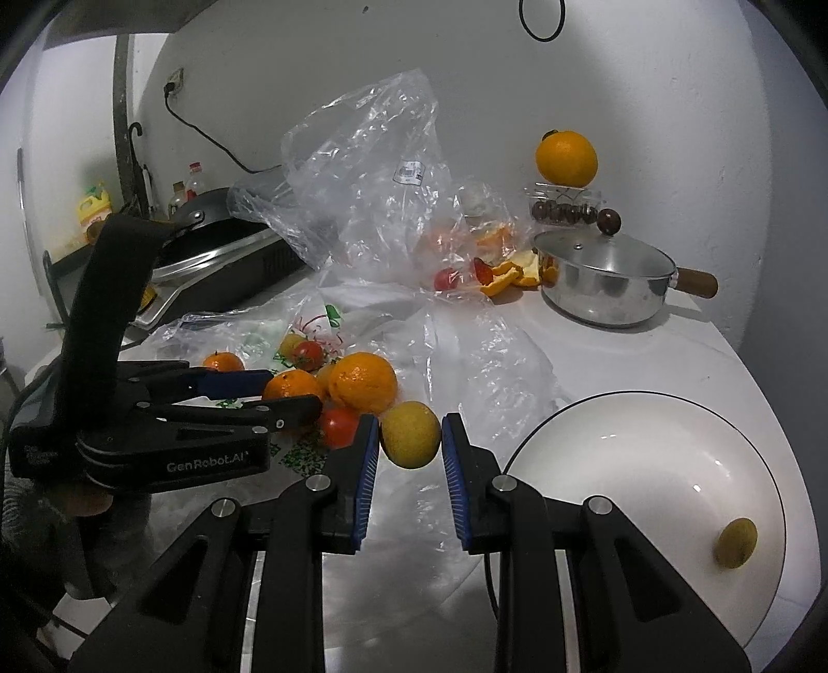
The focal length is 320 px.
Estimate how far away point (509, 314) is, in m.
0.32
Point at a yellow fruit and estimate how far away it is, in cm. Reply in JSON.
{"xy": [410, 434], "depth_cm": 10.9}
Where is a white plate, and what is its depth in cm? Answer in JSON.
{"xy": [647, 466], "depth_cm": 13.6}
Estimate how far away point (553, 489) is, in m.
0.14
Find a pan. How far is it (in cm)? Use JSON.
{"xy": [209, 205], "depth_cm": 44.9}
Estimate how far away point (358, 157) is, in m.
0.30
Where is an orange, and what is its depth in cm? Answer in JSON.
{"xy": [565, 158], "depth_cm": 35.3}
